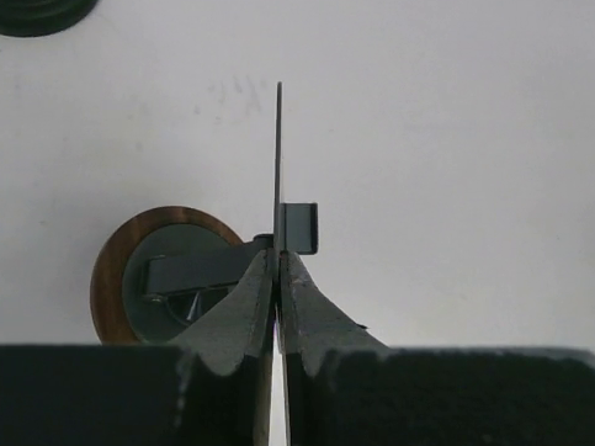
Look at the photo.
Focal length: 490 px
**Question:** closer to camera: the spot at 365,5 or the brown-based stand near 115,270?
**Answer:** The brown-based stand near 115,270

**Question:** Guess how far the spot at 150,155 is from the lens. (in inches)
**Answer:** 12.5 inches

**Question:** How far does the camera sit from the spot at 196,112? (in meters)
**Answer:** 0.335 meters

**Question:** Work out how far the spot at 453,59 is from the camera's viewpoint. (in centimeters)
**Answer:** 43.5 centimeters

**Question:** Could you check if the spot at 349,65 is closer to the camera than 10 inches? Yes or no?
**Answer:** No

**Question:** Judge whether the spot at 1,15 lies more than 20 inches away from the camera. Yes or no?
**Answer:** No

